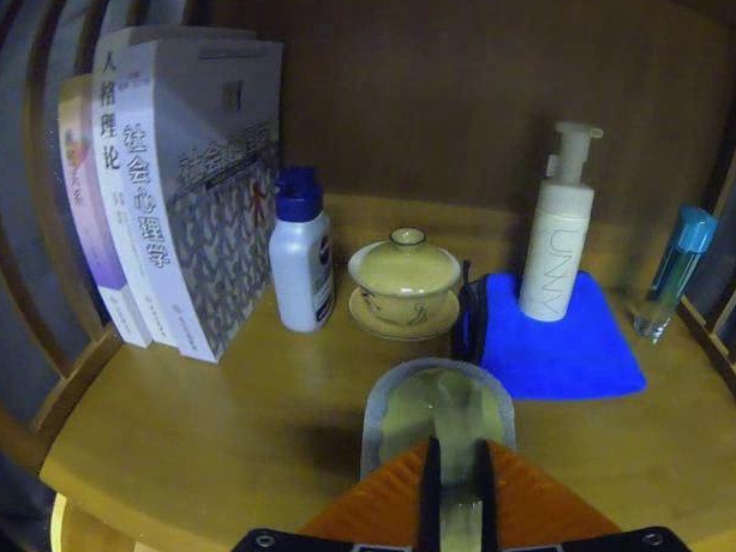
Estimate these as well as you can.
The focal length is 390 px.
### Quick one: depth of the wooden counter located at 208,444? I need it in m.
That's 0.21 m.

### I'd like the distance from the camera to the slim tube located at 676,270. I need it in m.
Roughly 0.25 m.

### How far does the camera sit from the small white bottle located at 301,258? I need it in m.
0.26 m or so.

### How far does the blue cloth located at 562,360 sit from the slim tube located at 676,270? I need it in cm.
13 cm

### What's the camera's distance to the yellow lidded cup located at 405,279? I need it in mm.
About 266 mm.

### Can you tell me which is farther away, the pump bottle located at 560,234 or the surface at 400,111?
The surface at 400,111 is deeper.

